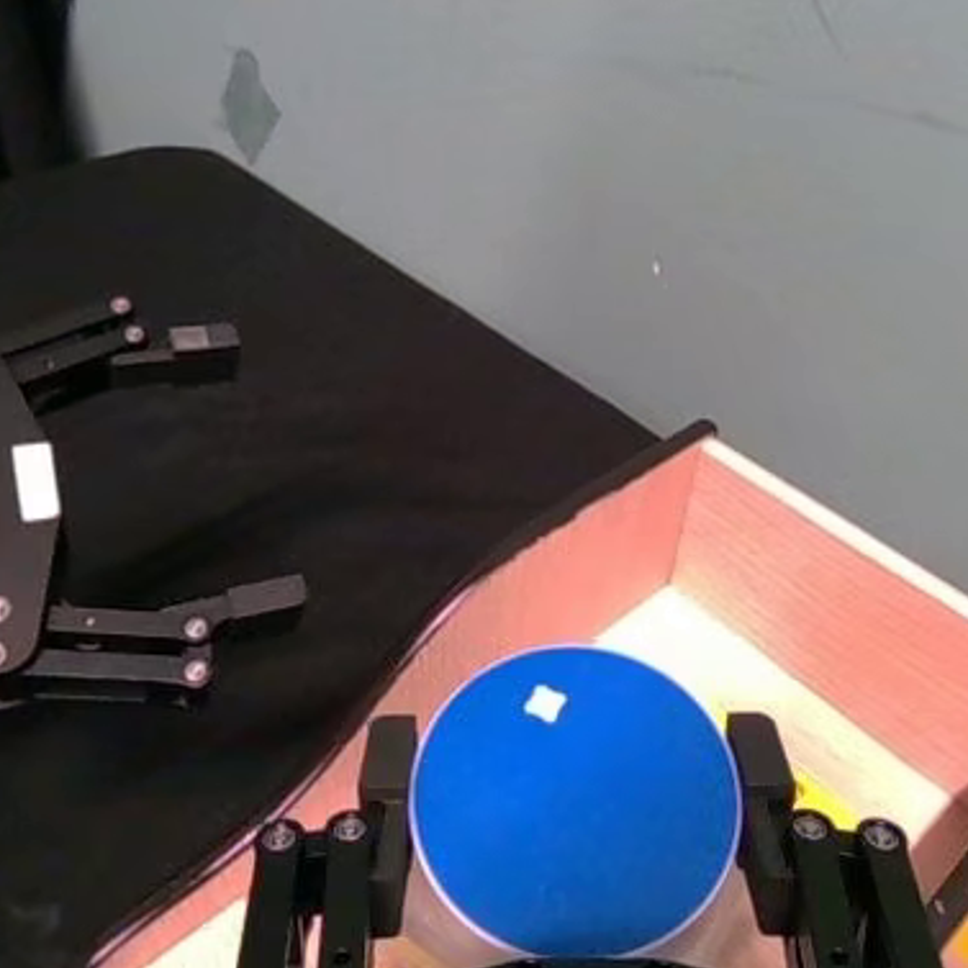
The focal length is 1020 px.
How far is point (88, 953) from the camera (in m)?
0.196
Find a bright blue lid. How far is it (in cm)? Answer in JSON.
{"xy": [573, 781], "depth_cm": 14.5}
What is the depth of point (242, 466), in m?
0.451
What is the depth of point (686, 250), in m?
0.444
